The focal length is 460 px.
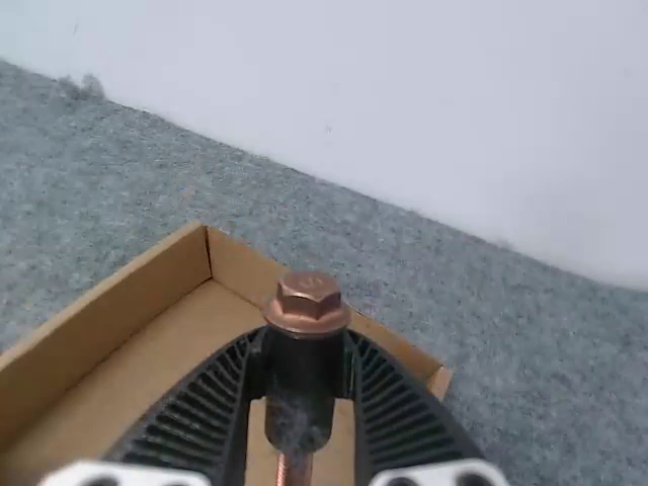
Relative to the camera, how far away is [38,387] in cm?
22.0

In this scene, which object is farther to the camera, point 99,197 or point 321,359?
point 99,197

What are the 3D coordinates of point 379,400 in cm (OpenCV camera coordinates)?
(1.2, 3.3, 9.4)

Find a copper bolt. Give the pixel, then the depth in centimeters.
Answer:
(307, 303), 10.8 centimeters

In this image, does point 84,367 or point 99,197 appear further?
point 99,197

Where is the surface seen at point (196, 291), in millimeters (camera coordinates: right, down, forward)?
(-79, 33, 293)

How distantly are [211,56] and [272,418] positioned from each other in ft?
1.05

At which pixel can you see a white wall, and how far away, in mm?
(404, 91), 330 mm

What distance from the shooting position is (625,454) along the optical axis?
260 mm

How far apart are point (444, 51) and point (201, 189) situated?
0.21 m

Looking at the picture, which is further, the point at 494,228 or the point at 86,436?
the point at 494,228

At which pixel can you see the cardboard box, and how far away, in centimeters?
(120,323), 25.2 centimeters

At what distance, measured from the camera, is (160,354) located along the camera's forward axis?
259 millimetres

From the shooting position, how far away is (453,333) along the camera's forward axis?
0.30 metres

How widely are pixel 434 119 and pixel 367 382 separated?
0.898 feet

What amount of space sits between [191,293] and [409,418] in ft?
0.74

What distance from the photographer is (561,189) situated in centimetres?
33.4

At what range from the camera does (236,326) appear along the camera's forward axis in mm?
279

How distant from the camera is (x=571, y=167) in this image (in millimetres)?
320

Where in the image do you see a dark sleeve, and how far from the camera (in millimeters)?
[299,390], 117 millimeters

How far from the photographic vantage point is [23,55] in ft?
1.46
